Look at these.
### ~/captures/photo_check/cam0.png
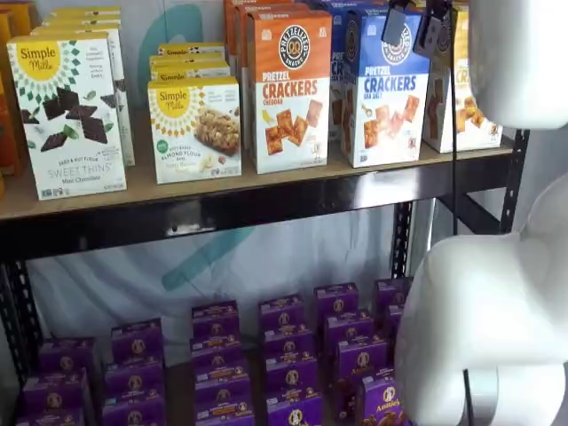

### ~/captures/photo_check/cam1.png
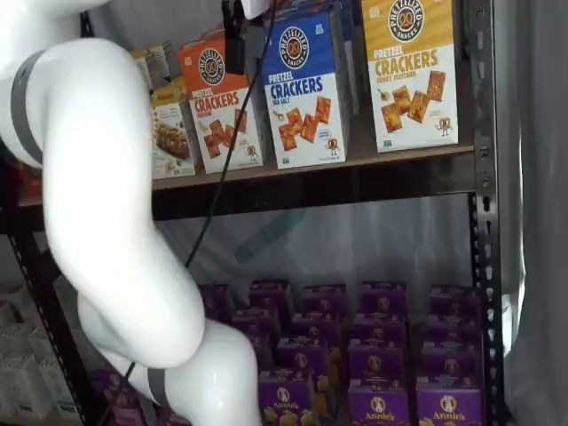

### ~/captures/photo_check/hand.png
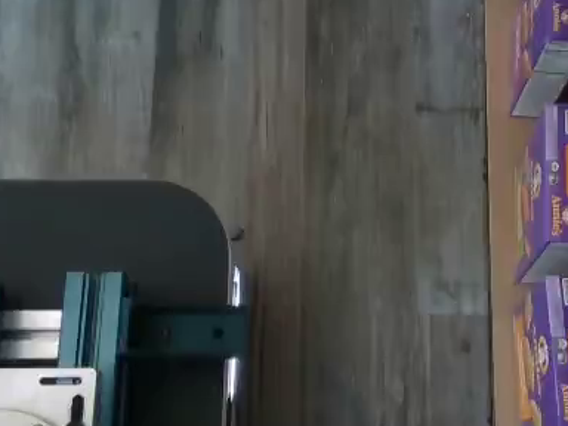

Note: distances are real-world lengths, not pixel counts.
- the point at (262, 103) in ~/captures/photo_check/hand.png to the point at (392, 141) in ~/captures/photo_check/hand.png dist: 17.6 cm.
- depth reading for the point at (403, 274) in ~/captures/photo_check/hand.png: 108.4 cm.
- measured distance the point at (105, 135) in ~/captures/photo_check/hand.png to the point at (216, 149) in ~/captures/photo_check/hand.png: 14.5 cm.
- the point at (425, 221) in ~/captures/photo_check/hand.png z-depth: 109.7 cm.
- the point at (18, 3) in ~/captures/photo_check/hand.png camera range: 122.9 cm.
